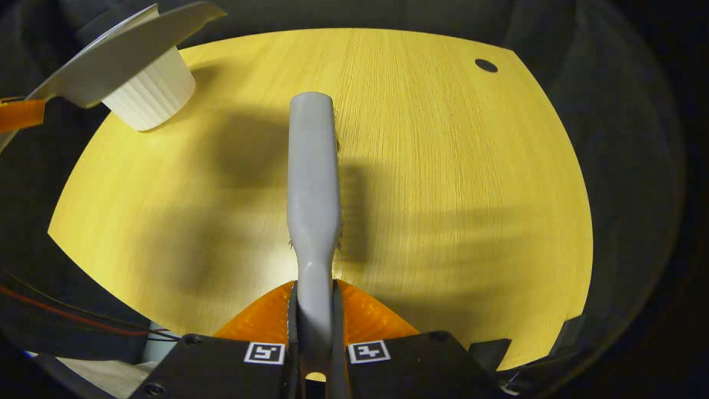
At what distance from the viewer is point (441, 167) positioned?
233mm

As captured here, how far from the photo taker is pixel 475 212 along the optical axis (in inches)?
8.54

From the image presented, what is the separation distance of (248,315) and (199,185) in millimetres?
188

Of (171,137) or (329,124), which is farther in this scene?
(171,137)

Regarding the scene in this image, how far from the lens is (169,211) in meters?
0.209

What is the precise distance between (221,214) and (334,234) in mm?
149

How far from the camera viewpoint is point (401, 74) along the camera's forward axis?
0.281 m

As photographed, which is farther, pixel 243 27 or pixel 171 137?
pixel 243 27

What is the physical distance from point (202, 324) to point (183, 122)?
27.8 centimetres

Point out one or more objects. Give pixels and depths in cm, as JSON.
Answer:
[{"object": "desk", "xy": [436, 166], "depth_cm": 23.3}, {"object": "broom", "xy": [313, 181], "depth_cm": 12.1}]

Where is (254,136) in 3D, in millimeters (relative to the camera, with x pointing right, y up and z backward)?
(-107, 77, -243)

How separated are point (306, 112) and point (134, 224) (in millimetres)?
256

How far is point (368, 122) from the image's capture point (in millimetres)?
251

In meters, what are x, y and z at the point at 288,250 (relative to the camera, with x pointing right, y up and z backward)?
(-0.055, -0.050, -0.201)

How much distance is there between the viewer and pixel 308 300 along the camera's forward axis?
10.7cm

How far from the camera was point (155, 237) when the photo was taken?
0.649 feet

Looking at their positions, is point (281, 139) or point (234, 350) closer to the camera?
point (234, 350)

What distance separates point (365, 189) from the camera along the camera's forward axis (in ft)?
0.734
